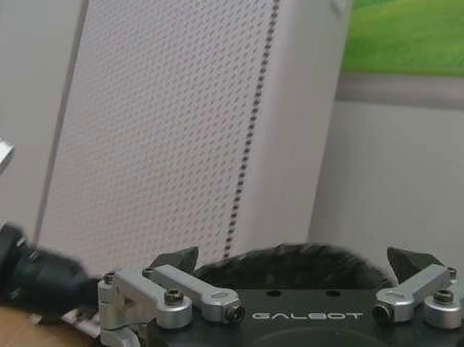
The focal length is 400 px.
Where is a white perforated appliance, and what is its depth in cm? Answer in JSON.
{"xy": [190, 145], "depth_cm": 73.3}
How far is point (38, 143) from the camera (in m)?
1.02
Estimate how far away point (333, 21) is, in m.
0.84
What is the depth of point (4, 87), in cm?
112.8
